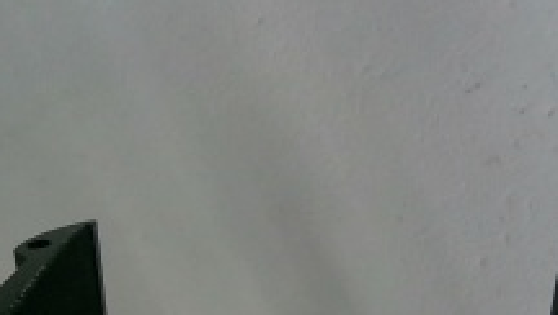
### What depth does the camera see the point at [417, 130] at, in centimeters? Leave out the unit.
20.7

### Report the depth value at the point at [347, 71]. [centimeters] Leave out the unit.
20.5

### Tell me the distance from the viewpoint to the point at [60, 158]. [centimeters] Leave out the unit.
20.0

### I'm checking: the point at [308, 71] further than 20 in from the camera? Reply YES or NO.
NO.

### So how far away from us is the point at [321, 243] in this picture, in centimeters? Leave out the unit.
20.5

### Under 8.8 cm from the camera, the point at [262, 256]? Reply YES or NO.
NO.

